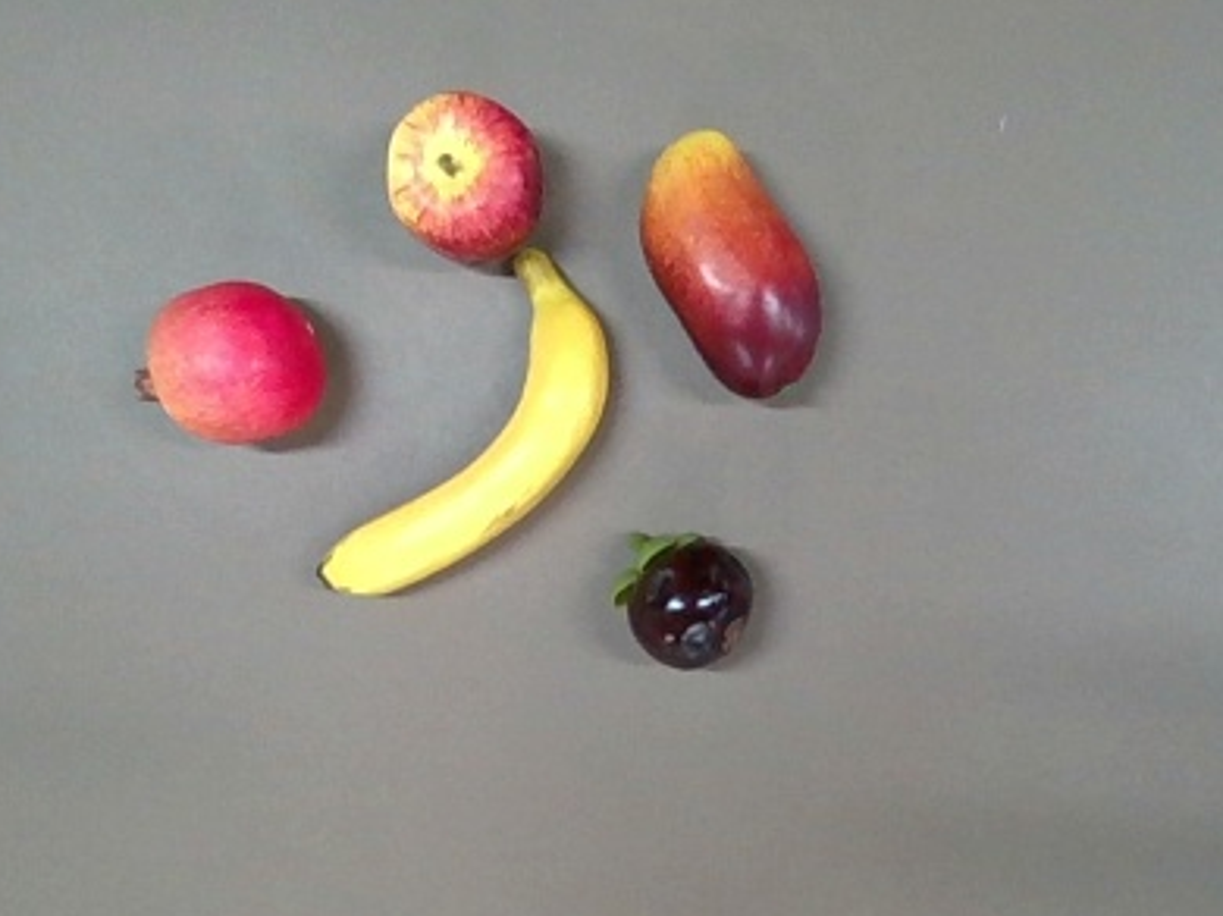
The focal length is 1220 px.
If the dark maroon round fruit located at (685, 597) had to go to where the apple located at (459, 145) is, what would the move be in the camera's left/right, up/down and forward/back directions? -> 9.9 centimeters left, 19.5 centimeters up and 2.9 centimeters back
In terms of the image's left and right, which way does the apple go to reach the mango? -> Right
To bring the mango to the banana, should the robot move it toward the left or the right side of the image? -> Left
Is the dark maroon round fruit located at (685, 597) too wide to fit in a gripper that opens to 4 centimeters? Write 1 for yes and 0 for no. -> 1
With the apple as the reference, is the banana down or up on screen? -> Down
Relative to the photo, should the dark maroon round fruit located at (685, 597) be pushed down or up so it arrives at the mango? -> Up
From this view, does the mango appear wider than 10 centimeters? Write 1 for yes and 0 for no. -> 0
